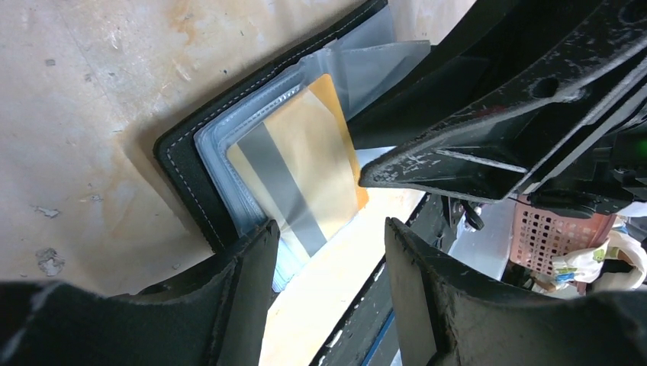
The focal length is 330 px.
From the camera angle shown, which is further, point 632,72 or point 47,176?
point 632,72

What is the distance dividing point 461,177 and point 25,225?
0.554 ft

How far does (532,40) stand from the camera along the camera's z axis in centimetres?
14.7

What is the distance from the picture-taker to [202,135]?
112mm

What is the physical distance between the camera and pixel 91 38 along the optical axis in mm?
91

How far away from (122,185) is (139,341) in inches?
2.79

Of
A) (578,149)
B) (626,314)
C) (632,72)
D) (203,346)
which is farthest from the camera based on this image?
(578,149)

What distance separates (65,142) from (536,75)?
0.528 feet

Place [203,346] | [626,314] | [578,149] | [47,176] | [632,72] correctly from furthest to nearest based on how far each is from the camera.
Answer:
[578,149], [632,72], [47,176], [203,346], [626,314]

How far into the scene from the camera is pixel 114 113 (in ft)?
0.323

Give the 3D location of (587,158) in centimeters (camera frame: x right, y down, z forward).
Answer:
(24.6, -2.3, 31.0)

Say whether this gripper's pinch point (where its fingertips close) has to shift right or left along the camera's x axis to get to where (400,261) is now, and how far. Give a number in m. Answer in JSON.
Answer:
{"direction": "right", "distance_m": 0.025}

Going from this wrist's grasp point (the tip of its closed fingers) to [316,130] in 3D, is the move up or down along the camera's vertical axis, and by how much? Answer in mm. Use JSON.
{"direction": "up", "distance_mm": 43}

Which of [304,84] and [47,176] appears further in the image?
[304,84]

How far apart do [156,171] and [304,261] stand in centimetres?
8.7

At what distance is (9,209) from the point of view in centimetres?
8.5

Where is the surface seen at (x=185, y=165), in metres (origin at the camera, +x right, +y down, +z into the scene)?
(-0.049, -0.006, 0.112)

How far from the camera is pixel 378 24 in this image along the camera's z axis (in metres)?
0.187

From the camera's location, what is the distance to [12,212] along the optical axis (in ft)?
0.280

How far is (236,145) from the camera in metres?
0.122

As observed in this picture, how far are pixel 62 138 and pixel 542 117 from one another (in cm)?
17.8

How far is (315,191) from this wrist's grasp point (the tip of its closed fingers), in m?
0.019

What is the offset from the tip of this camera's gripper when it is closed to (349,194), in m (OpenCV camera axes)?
(0.011, -0.013, 0.028)

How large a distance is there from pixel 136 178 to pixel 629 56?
17.1 cm

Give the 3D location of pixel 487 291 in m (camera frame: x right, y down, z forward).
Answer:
(0.033, 0.023, 0.069)

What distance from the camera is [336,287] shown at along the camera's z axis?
224mm
